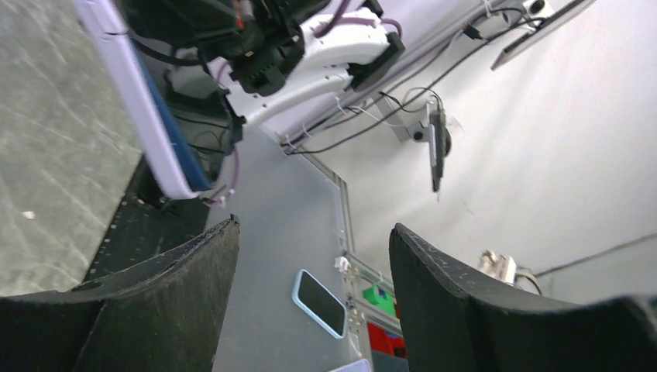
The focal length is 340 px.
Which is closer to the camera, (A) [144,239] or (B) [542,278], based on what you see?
(A) [144,239]

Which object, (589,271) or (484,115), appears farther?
(589,271)

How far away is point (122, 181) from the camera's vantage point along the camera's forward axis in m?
0.453

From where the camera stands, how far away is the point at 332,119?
814 millimetres

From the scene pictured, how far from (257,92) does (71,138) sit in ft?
0.894

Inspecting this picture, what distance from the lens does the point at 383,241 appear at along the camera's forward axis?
1660 millimetres

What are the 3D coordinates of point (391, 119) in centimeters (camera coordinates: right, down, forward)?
(16.0, -17.1, 83.6)

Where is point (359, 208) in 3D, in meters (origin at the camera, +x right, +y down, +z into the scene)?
(0.135, 0.084, 1.408)

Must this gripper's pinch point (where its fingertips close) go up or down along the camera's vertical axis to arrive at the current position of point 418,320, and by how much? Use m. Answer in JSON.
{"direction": "down", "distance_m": 0.023}

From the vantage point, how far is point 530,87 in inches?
40.99

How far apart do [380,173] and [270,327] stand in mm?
824

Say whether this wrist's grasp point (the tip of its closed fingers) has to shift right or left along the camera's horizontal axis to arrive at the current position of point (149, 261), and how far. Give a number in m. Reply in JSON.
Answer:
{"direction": "left", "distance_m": 0.045}

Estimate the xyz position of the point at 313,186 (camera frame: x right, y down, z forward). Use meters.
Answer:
(-0.038, -0.005, 0.900)

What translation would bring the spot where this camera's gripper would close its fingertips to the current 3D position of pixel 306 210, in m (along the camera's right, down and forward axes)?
(-0.045, 0.036, 0.661)

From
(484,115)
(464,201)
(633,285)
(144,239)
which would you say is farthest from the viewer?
(633,285)

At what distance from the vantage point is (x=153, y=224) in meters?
0.459

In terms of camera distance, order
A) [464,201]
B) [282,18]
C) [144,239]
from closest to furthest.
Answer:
[282,18] < [144,239] < [464,201]

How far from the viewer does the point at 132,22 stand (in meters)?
0.159

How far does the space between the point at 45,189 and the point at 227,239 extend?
370mm

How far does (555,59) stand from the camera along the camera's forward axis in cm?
97.4

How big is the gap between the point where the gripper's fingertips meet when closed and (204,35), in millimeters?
128

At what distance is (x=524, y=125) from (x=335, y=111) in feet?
2.515

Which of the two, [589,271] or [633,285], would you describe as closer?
[633,285]

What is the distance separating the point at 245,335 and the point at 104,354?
47.9cm

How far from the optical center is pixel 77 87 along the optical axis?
1.531 feet

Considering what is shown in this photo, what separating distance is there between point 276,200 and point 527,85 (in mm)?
865

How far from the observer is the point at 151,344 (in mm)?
75
